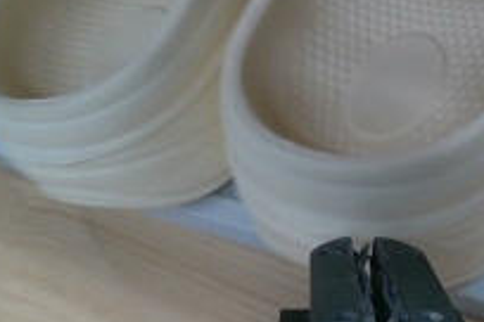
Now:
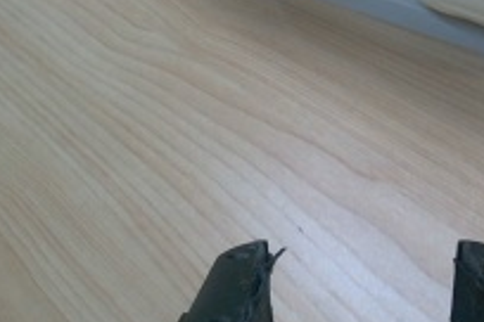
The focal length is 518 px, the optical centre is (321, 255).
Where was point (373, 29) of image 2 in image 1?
[215, 255]
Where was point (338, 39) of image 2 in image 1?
[170, 277]
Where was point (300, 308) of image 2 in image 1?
out of view
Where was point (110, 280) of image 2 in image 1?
out of view
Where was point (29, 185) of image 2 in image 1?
out of view
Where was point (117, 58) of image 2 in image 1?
out of view
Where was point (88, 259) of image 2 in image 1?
out of view
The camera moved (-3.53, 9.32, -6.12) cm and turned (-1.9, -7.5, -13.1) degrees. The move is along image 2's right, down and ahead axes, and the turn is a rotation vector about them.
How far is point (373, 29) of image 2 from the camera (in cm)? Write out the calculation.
Match in image 1: (215, 255)
Lens distortion: small
Without the rotation = (215, 255) rotated by (1.9, 7.5, 13.1) degrees = (288, 222)
Shift in y = 222 - 29 = 193 px
Pixels from centre = 222 - 255 = -33 px
Depth = (focal length * move down - pixels from centre * move ahead) / shift = (518 * 9.32 - (-33) * (-6.12)) / 193 = (4827.76 - 201.96) / 193 = 4625.8 / 193 = 24.0 cm
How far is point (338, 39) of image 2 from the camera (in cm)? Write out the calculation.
Match in image 1: (170, 277)
Lens distortion: small
Without the rotation = (170, 277) rotated by (1.9, 7.5, 13.1) degrees = (242, 233)
Shift in y = 233 - 39 = 194 px
Pixels from centre = 233 - 255 = -22 px
Depth = (focal length * move down - pixels from centre * move ahead) / shift = (518 * 9.32 - (-22) * (-6.12)) / 194 = (4827.76 - 134.64) / 194 = 4693.12 / 194 = 24.2 cm
